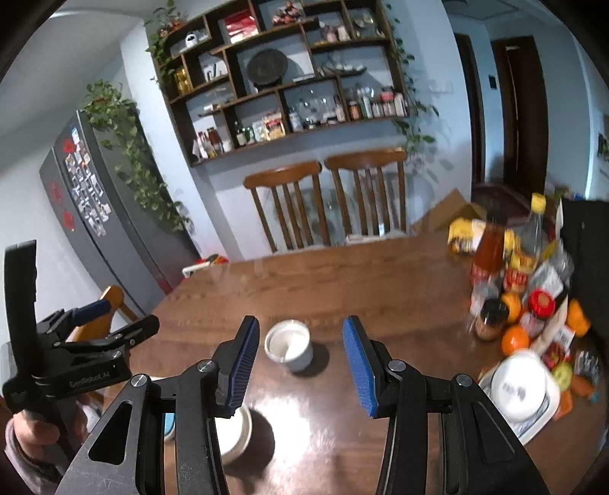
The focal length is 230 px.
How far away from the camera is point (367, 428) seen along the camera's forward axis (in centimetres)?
28.8

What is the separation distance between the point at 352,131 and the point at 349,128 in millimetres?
23

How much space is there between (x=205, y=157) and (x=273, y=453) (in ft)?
4.740

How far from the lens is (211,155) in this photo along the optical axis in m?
1.235

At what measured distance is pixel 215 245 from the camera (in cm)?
156.1

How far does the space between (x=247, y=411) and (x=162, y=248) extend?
1310 mm

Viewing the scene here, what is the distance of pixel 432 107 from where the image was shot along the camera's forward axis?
935 mm

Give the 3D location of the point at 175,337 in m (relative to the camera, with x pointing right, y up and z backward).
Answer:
(-0.345, -0.210, -0.549)

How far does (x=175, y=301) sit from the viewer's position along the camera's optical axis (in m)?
0.683

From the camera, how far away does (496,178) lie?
232.8cm

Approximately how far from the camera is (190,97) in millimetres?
1043

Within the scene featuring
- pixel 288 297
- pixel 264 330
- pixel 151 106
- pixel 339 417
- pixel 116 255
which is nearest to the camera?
pixel 339 417

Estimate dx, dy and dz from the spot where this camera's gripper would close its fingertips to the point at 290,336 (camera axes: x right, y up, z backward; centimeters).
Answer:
(-2.4, -10.7, -30.0)

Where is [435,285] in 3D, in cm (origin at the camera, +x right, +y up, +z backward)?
(30.7, -5.7, -47.8)

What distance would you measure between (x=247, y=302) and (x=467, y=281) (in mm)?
556

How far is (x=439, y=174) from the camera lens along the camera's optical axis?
122.4cm

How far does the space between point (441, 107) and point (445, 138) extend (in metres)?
0.193

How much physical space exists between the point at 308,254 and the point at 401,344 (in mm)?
396

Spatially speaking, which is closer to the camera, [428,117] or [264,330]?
[264,330]

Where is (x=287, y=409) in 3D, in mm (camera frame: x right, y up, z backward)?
(-26, -257, -348)

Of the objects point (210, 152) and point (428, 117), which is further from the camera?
point (210, 152)

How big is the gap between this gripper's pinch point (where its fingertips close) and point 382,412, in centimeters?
7.0

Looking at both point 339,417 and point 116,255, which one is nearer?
point 339,417

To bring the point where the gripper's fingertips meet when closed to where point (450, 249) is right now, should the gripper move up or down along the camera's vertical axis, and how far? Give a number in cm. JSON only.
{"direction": "up", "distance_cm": 6.6}

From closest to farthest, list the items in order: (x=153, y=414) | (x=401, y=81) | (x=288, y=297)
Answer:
(x=153, y=414) < (x=288, y=297) < (x=401, y=81)

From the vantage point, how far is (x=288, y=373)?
0.407 meters

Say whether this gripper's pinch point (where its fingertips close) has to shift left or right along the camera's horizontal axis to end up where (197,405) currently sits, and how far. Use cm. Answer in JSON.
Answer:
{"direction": "left", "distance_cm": 3.4}
